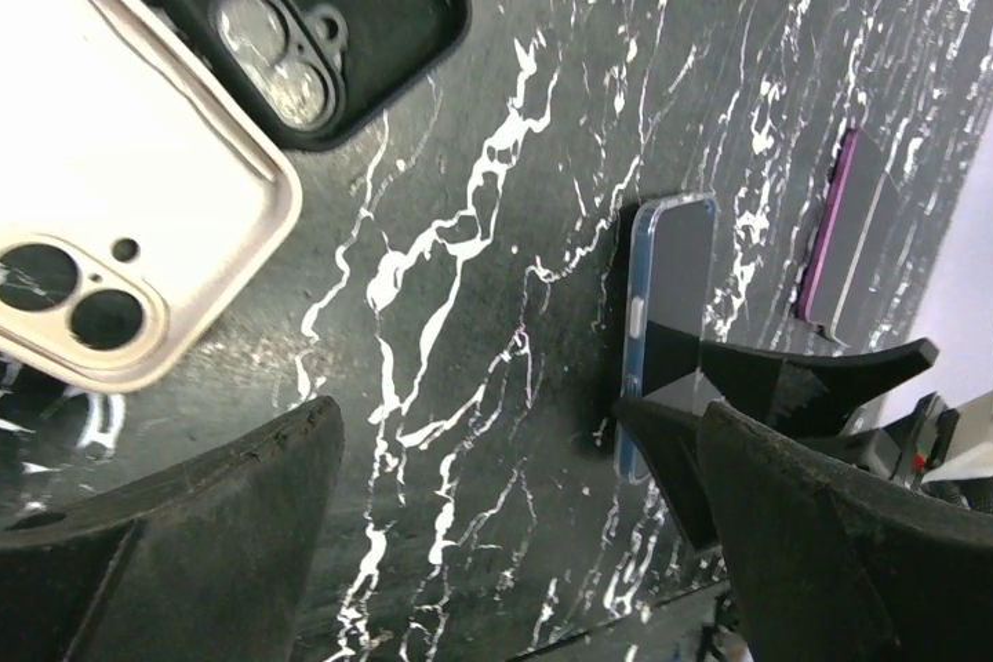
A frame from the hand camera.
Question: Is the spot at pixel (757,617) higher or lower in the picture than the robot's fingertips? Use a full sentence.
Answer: The spot at pixel (757,617) is lower in the picture.

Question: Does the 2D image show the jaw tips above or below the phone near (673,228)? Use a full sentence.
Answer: The jaw tips appear below the phone near (673,228) in the 2D image.

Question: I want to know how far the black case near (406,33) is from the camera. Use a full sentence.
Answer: The distance from the camera to the black case is 0.175 m.

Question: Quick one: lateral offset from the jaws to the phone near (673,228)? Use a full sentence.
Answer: To be in line with the phone near (673,228), the fingertips should slide 0.073 m right.

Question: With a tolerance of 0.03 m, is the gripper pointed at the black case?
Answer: No

